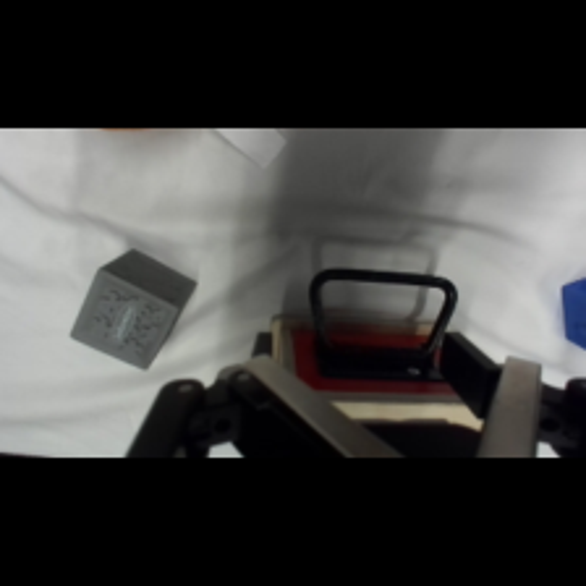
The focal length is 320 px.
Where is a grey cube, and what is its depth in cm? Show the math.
Pixel: (132, 304)
Edges: (110, 353), (155, 262)
Span in the image = √((155 - 110)² + (353 - 262)²) = 102 px
Actual span ≈ 7.3 cm
Depth = focal length × actual span / span in the image = 320 × 7.3 / 102 = 22.9 cm
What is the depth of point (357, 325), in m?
0.28
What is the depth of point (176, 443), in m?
0.08
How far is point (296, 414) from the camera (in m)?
0.09
